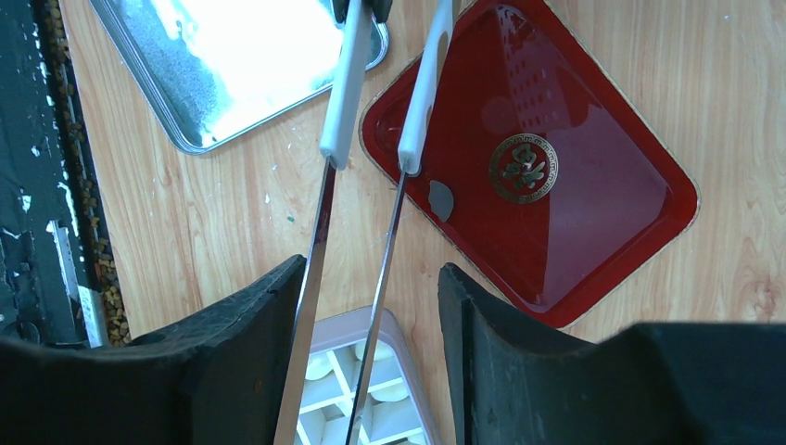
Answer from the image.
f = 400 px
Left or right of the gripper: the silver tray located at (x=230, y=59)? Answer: Left.
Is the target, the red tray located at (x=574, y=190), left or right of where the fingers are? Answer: Right.
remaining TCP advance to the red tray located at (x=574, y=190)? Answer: 14.3 cm.
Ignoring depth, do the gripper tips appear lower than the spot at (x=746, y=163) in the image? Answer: Yes.
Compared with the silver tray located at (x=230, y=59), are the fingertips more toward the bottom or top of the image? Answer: Bottom.
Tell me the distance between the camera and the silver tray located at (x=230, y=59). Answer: 30.2 cm.
